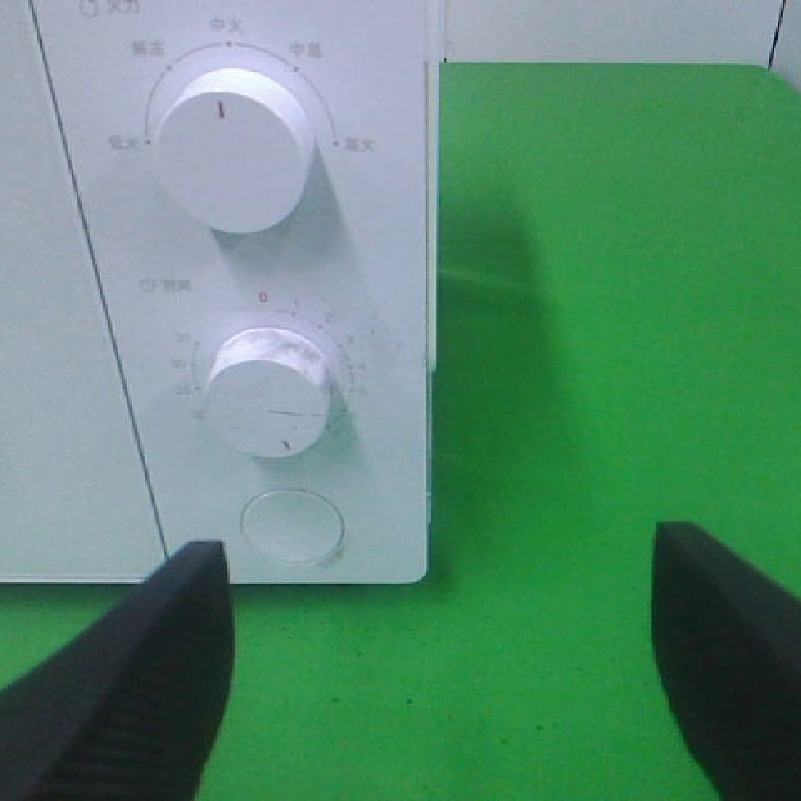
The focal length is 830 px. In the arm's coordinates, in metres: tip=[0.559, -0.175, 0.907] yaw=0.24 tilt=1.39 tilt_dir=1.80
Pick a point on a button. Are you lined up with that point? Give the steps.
Button: at (294, 526)
Spot straight below the gripper: below the picture
Offset right in the picture ≈ -0.035 m
Offset up in the picture ≈ 0.131 m
Picture right, in the arm's axes = (cos(yaw), sin(yaw)) = (cos(0.24), sin(0.24)) = (0.971, 0.238)
Picture up, in the arm's axes = (-sin(yaw), cos(yaw)) = (-0.238, 0.971)
Move = offset right × picture right + offset up × picture up = -0.035 × (0.971, 0.238) + 0.131 × (-0.238, 0.971) = (-0.065, 0.119) m
Goal = tip + move = (0.559, -0.175) + (-0.065, 0.119) = (0.494, -0.056) m
Distance to move = √((-0.065)² + 0.119²) = 0.136 m
Lined up (within 0.02 m)? 0.136 ≥ 0.02, so no
